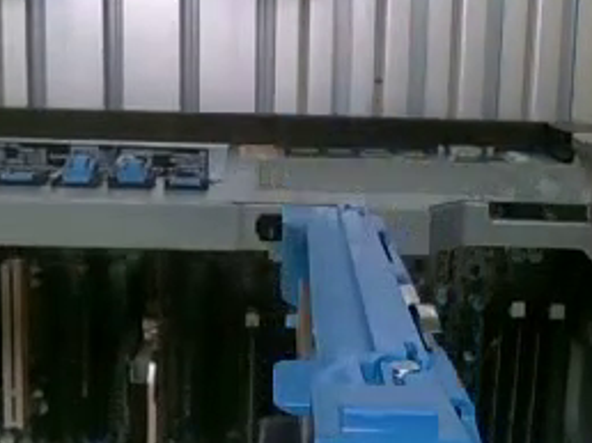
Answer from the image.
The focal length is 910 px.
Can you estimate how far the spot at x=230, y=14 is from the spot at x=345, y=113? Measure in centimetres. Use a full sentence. The actual distance between the spot at x=345, y=113 and the spot at x=230, y=14 is close to 7.8 cm.
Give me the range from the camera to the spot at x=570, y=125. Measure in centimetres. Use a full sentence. Measured from the camera, the spot at x=570, y=125 is 45.1 cm away.
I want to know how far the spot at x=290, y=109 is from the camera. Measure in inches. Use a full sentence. The spot at x=290, y=109 has a depth from the camera of 18.5 in.
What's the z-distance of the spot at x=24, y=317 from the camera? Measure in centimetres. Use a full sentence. From the viewpoint of this photo, the spot at x=24, y=317 is 46.4 cm away.
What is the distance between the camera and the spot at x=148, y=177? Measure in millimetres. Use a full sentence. The camera is separated from the spot at x=148, y=177 by 329 mm.
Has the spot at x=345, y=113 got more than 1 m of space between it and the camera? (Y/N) N
